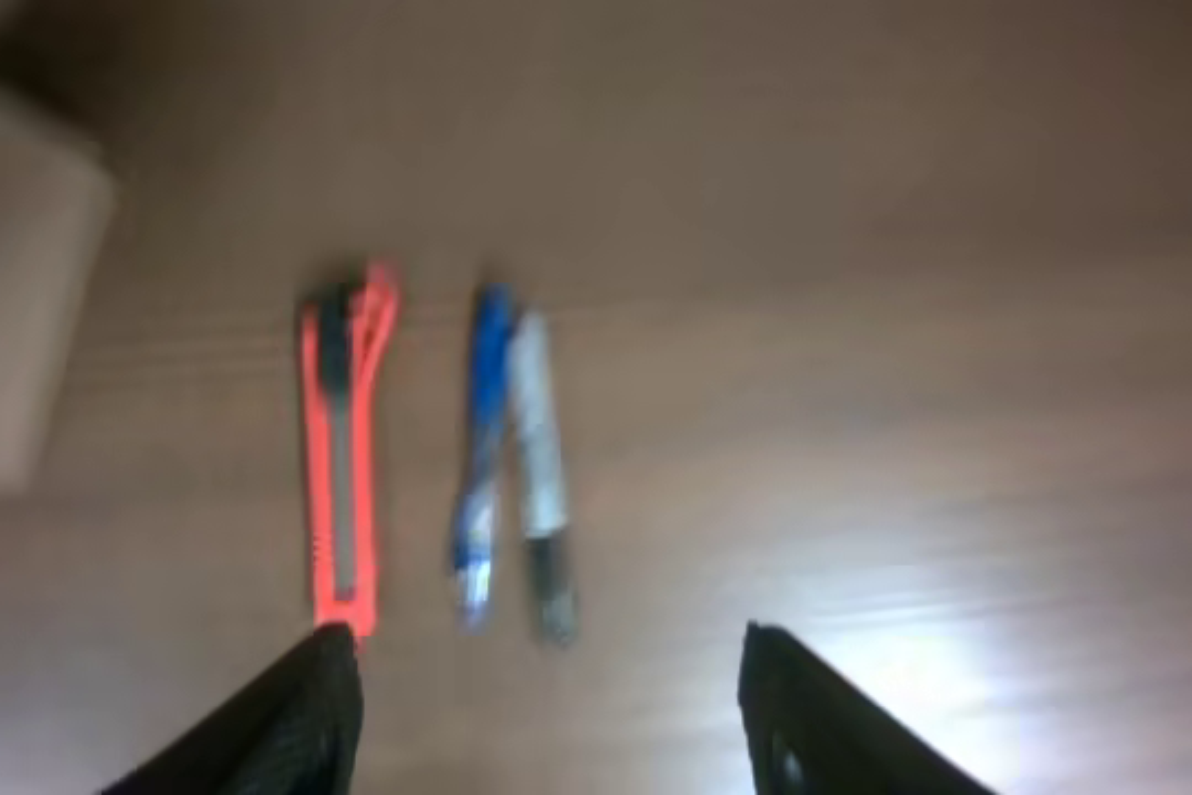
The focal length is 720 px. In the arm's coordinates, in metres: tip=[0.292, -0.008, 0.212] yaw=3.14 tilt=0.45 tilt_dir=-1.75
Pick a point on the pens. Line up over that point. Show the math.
Pens: at (539, 453)
Going straight down, the gripper lands at: (515, 483)
Error right in the image ≈ 0.010 m
Error up in the image ≈ 0.014 m
Image right, in the arm's axes = (cos(yaw), sin(yaw)) = (cos(3.14), sin(3.14)) = (-1.000, 0.002)
Image up, in the arm's axes = (-sin(yaw), cos(yaw)) = (-0.002, -1.000)
Move = error right · image right + error up · image up = 0.010 · (-1.000, 0.002) + 0.014 · (-0.002, -1.000) = (-0.010, -0.014) m
Goal = tip + move = (0.292, -0.008) + (-0.010, -0.014) = (0.282, -0.022) m
Length of the move = √((-0.010)² + (-0.014)²) = 0.017 m
Lined up already (within 0.02 m)? 0.017 < 0.02, so yes
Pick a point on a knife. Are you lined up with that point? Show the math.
Knife: at (341, 478)
Going straight down, the gripper lands at: (515, 483)
Error right in the image ≈ -0.074 m
Error up in the image ≈ 0.003 m
Image right, in the arm's axes = (cos(yaw), sin(yaw)) = (cos(3.14), sin(3.14)) = (-1.000, 0.002)
Image up, in the arm's axes = (-sin(yaw), cos(yaw)) = (-0.002, -1.000)
Move = error right · image right + error up · image up = -0.074 · (-1.000, 0.002) + 0.003 · (-0.002, -1.000) = (0.074, -0.003) m
Goal = tip + move = (0.292, -0.008) + (0.074, -0.003) = (0.366, -0.011) m
Length of the move = √(0.074² + (-0.003)²) = 0.074 m
Lined up (within 0.02 m)? 0.074 ≥ 0.02, so no
